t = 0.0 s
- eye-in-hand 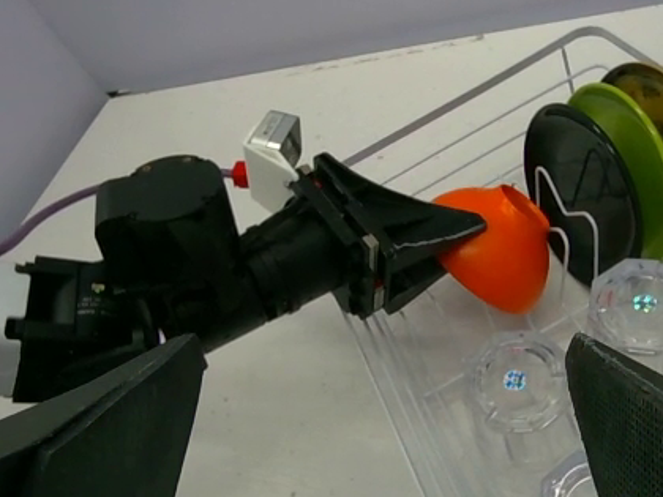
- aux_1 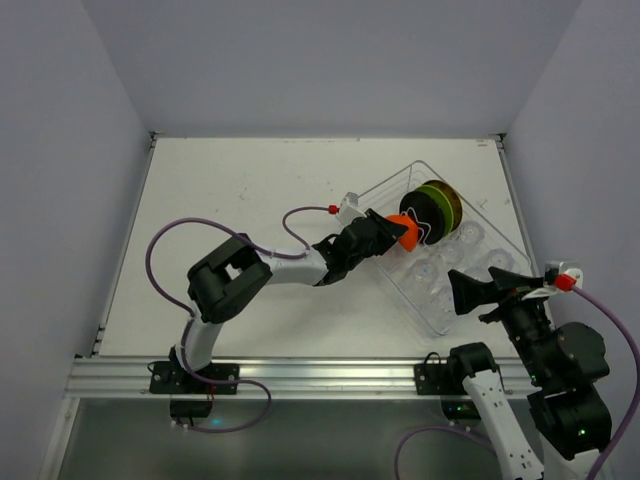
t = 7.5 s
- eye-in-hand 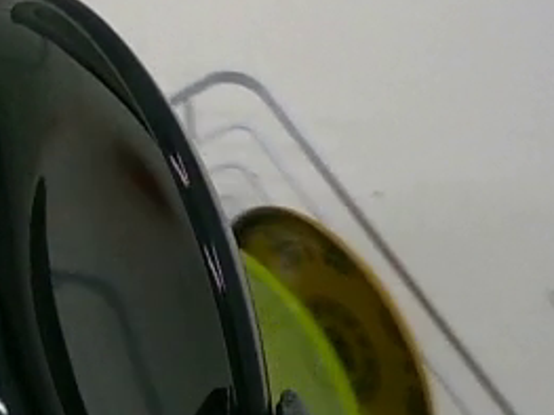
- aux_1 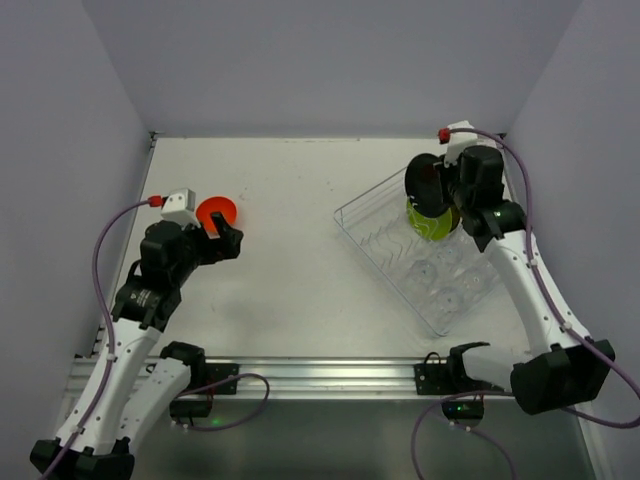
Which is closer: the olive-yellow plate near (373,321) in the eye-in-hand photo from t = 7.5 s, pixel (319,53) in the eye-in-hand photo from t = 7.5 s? the olive-yellow plate near (373,321) in the eye-in-hand photo from t = 7.5 s
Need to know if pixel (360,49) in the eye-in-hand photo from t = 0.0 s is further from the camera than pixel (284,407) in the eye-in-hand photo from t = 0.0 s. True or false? true
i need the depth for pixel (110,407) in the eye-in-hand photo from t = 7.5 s 19.1 centimetres
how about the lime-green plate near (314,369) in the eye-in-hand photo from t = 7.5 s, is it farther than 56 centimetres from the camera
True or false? false
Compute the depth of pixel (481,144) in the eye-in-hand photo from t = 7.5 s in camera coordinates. 52.7 centimetres
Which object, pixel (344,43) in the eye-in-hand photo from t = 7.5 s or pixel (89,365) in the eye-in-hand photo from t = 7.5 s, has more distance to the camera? pixel (344,43) in the eye-in-hand photo from t = 7.5 s
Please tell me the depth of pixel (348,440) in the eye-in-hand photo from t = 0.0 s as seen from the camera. 50.3 centimetres
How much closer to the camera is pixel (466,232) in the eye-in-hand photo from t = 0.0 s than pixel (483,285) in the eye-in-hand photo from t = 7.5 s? 7.2 centimetres
